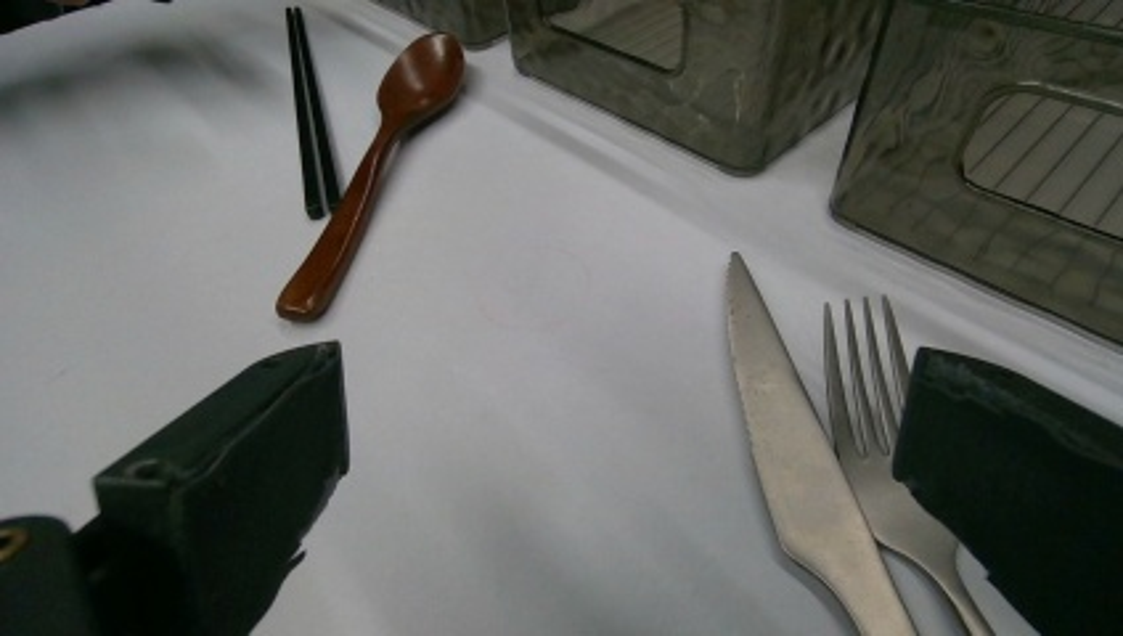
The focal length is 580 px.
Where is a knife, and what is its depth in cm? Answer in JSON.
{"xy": [811, 504], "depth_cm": 13.7}
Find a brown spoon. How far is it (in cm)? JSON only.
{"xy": [419, 88], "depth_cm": 26.7}
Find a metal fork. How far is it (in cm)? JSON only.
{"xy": [907, 528], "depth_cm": 13.2}
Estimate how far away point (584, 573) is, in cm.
13.5
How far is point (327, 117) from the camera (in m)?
0.286
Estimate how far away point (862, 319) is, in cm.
17.3
